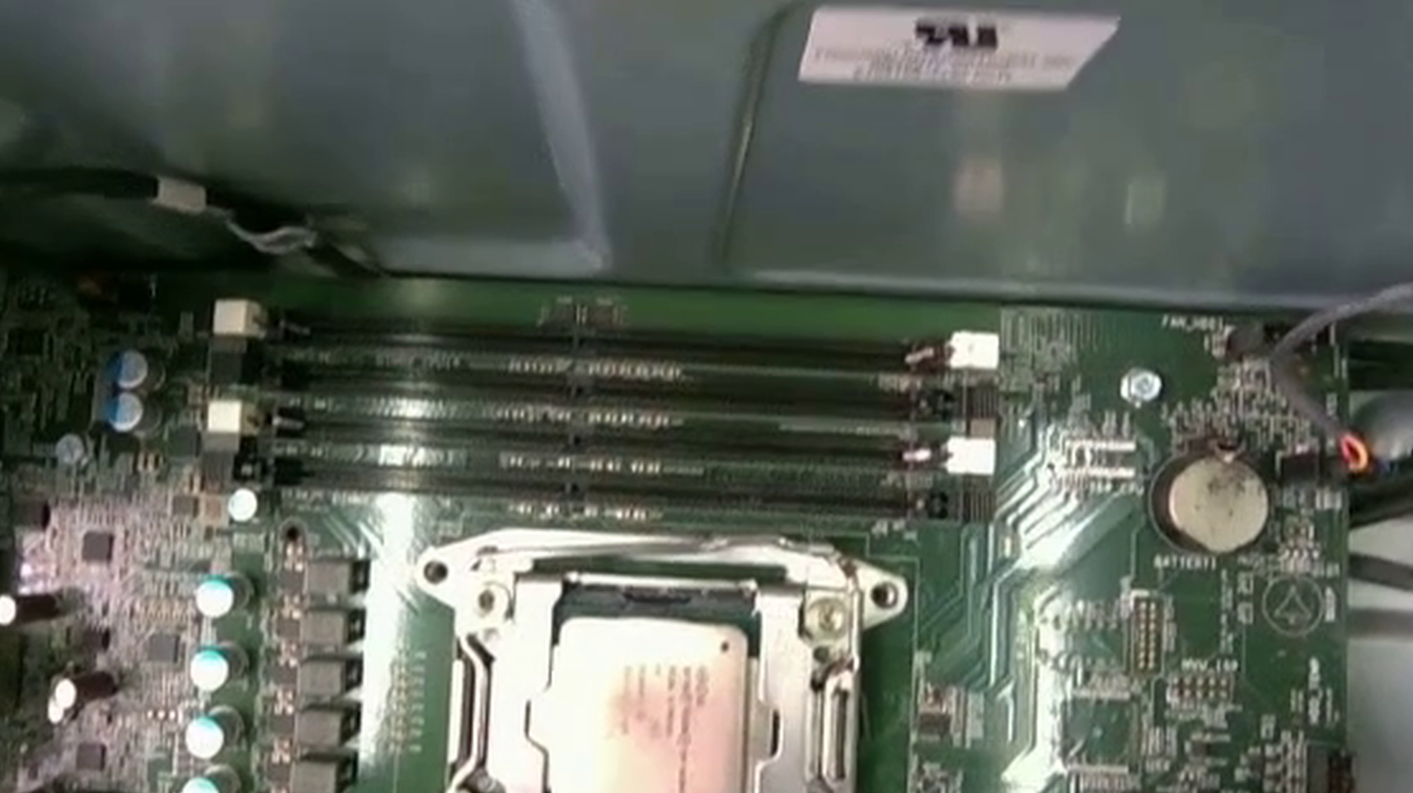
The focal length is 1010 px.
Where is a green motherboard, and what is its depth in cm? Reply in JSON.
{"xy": [1053, 527], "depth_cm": 21.0}
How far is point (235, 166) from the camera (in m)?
0.168
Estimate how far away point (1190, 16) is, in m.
0.095
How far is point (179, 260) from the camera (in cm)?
21.8
